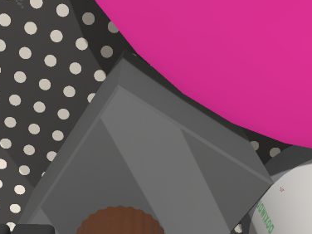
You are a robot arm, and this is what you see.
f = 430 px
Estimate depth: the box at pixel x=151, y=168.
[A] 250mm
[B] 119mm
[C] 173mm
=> [B]
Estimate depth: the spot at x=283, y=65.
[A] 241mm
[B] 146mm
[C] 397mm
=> [B]
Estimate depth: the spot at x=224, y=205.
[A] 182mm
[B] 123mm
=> [B]
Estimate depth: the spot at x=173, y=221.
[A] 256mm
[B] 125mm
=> [B]
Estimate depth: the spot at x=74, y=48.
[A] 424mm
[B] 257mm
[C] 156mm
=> [C]
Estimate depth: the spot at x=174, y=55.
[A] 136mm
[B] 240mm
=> [A]
